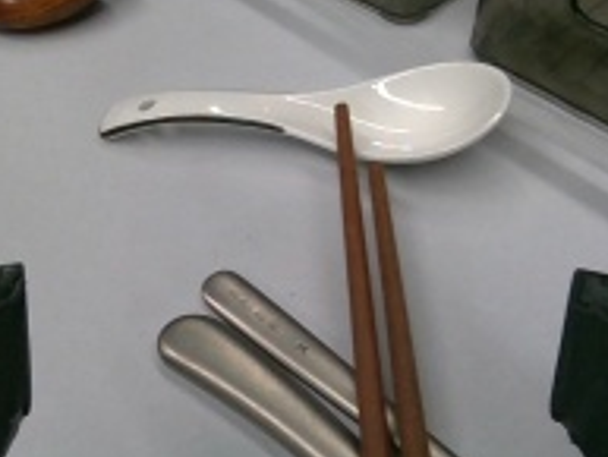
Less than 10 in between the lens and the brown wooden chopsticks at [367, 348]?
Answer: Yes.
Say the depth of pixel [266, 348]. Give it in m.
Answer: 0.18 m.
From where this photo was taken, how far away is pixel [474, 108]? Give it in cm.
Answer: 21 cm.
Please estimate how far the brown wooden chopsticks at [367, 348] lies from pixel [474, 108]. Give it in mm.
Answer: 86 mm.
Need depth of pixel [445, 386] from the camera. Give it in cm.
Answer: 17 cm.
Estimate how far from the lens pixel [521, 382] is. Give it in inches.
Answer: 7 in.
